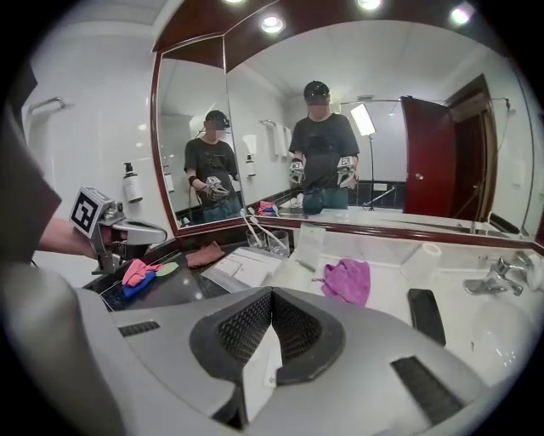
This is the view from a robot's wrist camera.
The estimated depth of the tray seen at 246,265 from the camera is 38.2 centimeters.
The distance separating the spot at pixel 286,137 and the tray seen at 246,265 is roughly 148.9 centimeters.
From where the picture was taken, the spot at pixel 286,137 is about 134.6 centimeters away.
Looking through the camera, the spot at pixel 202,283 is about 38.3 centimeters away.
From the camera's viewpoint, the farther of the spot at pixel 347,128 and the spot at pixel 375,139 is the spot at pixel 375,139.
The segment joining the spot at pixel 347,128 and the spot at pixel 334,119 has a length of 10.5 centimeters.
